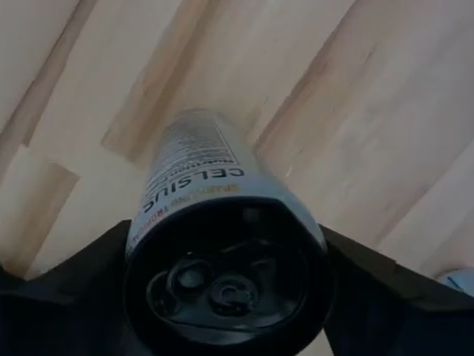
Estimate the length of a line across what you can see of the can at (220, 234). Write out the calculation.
Physical size ~ 5.1 cm
Edges: (129, 234), (321, 234)
Size in pixels = 321 - 129 = 192 px
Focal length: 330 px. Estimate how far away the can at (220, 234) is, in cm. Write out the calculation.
Distance = focal length * physical size / size in pixels = 330 * 5.1 / 192 = 8.8 cm
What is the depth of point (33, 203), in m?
0.238
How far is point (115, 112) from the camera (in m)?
0.222
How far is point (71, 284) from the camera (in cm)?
6.4
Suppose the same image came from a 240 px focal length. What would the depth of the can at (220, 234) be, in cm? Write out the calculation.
Distance = focal length * physical size / size in pixels = 240 * 5.1 / 192 = 6.4 cm
